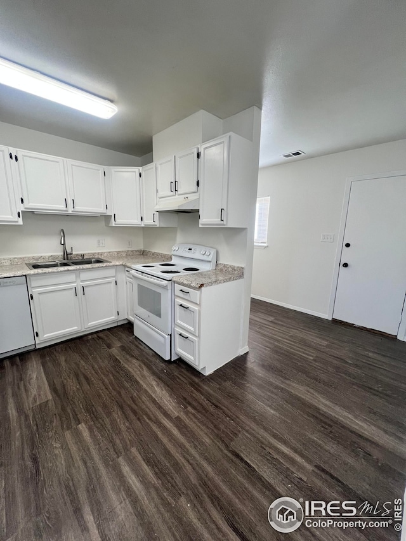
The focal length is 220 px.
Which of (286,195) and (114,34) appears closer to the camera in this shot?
(114,34)

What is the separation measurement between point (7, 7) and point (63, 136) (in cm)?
193

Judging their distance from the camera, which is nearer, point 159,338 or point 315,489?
point 315,489

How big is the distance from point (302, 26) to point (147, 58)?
103 centimetres

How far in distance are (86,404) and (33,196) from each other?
2349 mm

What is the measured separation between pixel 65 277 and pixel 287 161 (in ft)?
12.6

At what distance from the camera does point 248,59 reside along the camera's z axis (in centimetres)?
154

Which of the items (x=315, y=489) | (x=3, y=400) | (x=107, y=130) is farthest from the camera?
(x=107, y=130)

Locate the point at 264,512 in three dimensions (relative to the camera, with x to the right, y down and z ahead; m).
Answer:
(0.32, 1.27, 1.14)

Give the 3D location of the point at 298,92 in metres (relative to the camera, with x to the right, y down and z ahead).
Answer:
(0.83, -1.55, 1.89)

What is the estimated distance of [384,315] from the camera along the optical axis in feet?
10.1

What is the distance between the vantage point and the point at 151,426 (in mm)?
1609

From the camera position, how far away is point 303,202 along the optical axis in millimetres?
3705

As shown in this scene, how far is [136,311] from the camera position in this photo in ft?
9.21

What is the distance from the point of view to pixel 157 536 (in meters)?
1.03

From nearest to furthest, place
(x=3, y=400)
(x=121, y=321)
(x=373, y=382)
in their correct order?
(x=3, y=400)
(x=373, y=382)
(x=121, y=321)

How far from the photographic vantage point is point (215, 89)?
1889 millimetres

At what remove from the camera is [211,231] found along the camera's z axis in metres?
2.62

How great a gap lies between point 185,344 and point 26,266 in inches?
86.5

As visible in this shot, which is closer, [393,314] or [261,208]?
[393,314]

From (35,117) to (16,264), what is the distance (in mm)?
1735

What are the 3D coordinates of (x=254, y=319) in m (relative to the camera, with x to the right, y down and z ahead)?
(0.84, 0.81, 3.55)

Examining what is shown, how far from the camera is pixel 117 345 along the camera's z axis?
106 inches
